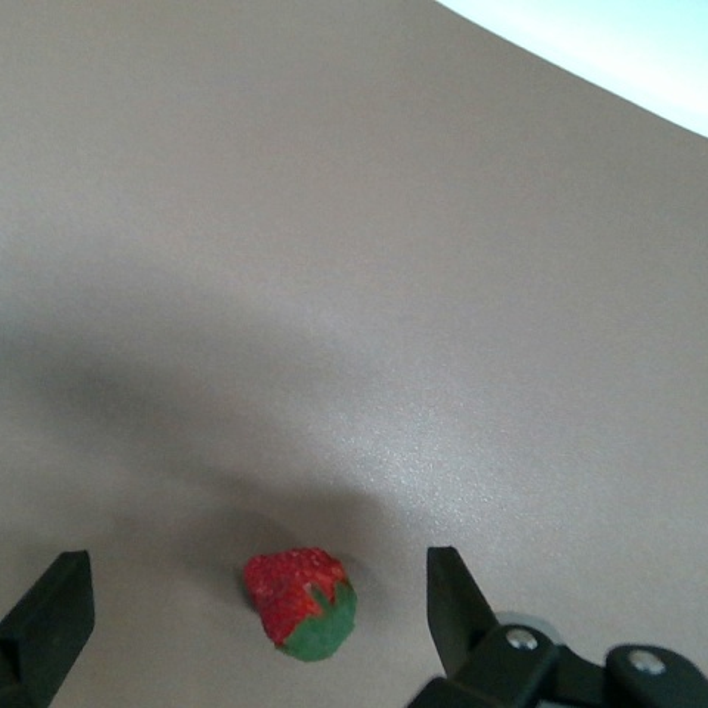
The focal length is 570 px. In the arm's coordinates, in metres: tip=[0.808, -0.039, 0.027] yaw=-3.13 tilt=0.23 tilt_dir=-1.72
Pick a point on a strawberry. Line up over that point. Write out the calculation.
Strawberry: at (300, 586)
Going straight down, the gripper lands at: (263, 541)
Gap right in the image ~ 0.012 m
Gap up in the image ~ -0.009 m
Image right, in the arm's axes = (cos(yaw), sin(yaw)) = (cos(-3.13), sin(-3.13)) = (-1.000, -0.012)
Image up, in the arm's axes = (-sin(yaw), cos(yaw)) = (0.012, -1.000)
Move = gap right * image right + gap up * image up = 0.012 * (-1.000, -0.012) + (-0.009) * (0.012, -1.000) = (-0.012, 0.009) m
Target = tip + move = (0.808, -0.039) + (-0.012, 0.009) = (0.796, -0.030) m
Length of the move = sqrt((-0.012)**2 + 0.009**2) = 0.015 m
Already lined up (within 0.02 m)? 0.015 < 0.02, so yes
